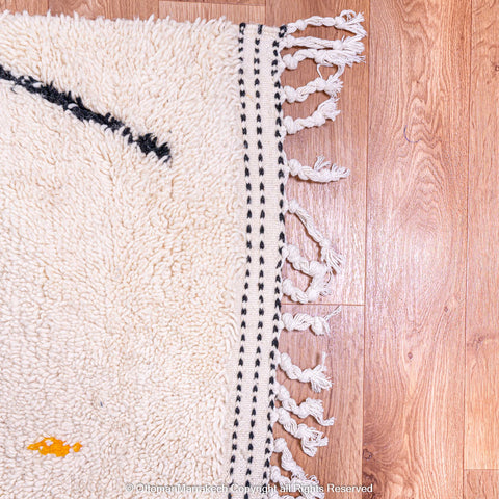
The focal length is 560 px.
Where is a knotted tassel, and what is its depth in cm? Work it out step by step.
Location: (308, 321)
Edge pixels: (281, 322), (340, 311)
Size in pixels = √((340 − 281)² + (322 − 311)²) = 60 px
Actual size ≈ 8.5 cm
Distance from the camera = focal length × actual size / size in pixels = 560 × 8.5 / 60 = 79.3 cm
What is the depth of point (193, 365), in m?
0.752
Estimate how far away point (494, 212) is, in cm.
82.7
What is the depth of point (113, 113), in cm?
75.4
